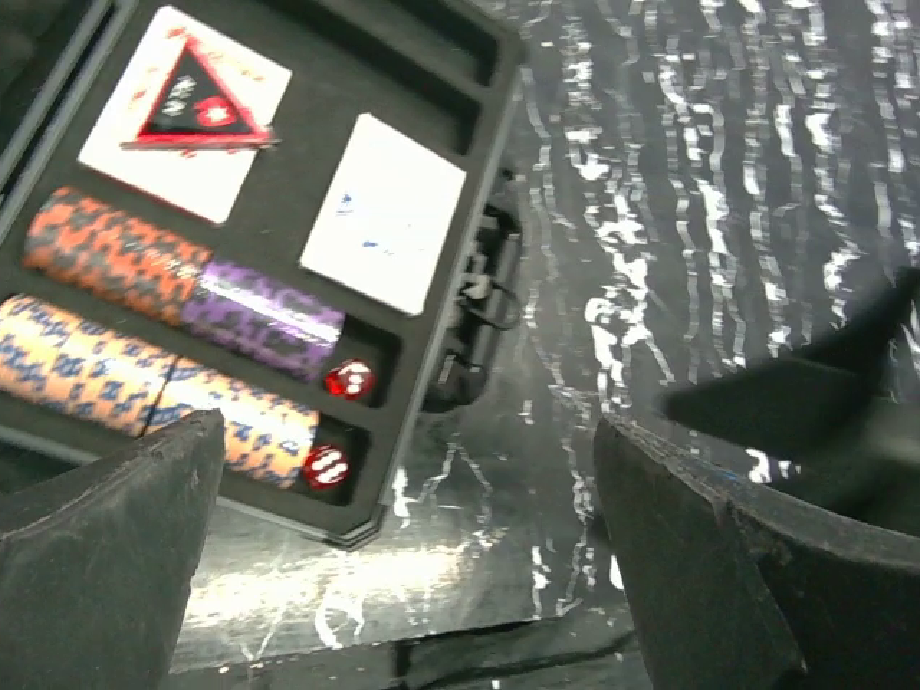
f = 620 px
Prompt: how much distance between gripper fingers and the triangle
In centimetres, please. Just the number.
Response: 21.2

